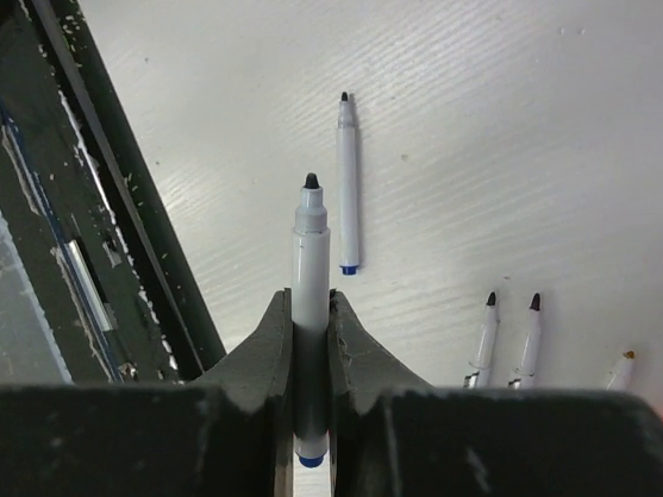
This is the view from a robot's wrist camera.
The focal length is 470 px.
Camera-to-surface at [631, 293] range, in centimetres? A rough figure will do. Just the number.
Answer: 18
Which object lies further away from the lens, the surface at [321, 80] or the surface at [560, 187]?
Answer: surface at [321, 80]
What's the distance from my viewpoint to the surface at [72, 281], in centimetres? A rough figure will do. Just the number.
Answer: 33
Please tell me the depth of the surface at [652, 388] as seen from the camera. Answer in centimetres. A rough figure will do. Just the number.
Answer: 19
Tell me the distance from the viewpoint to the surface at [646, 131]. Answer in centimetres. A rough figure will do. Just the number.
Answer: 17
